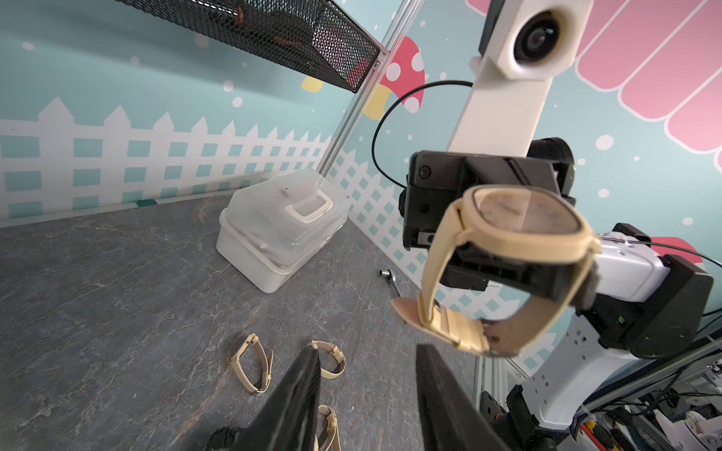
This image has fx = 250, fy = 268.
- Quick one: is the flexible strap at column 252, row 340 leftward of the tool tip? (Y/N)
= Y
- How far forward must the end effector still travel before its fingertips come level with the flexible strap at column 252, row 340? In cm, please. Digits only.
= 19.3
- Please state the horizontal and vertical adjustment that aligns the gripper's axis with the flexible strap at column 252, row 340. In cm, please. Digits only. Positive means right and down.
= -16.6, 23.0
